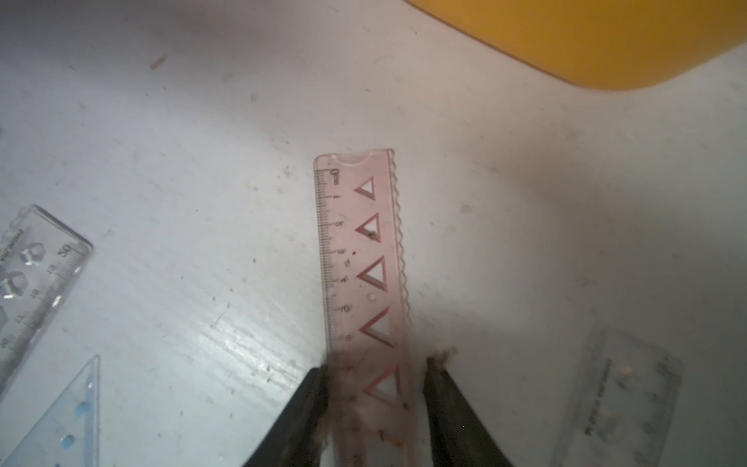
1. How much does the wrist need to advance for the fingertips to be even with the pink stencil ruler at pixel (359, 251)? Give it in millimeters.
18 mm.
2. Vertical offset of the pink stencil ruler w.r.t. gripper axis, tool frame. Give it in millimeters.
Up: 40 mm.
